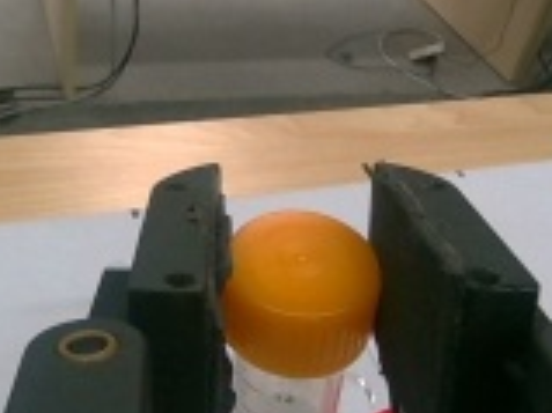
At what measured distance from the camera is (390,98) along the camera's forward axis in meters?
1.829

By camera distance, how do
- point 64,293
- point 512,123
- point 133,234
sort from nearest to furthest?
point 64,293 < point 133,234 < point 512,123

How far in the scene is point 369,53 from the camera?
6.555 feet

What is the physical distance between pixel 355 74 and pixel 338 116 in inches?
55.22

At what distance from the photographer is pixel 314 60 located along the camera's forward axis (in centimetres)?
191.4

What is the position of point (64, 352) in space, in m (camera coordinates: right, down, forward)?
(-0.020, 0.014, 0.069)

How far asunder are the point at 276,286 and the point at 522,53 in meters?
1.943

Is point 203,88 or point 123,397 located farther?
point 203,88

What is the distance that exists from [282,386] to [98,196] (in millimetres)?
329

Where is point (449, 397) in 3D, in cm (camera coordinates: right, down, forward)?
(1.8, 2.0, 8.1)

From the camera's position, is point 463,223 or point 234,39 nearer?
point 463,223

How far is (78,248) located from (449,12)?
2011mm

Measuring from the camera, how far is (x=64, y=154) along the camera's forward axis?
0.442 metres

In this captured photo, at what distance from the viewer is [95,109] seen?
5.211 feet

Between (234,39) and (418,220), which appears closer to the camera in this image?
(418,220)

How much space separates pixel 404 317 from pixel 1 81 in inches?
66.92

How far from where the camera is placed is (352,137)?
50.7 cm

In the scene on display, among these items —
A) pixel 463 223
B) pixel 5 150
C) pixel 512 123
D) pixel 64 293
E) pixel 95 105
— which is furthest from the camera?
pixel 95 105

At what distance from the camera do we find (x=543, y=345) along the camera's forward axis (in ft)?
0.240

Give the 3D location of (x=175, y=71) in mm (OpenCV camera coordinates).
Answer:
(-239, -318, 1762)

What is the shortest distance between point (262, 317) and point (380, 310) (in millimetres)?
17

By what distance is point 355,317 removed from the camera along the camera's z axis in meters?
0.100

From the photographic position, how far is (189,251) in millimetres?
85
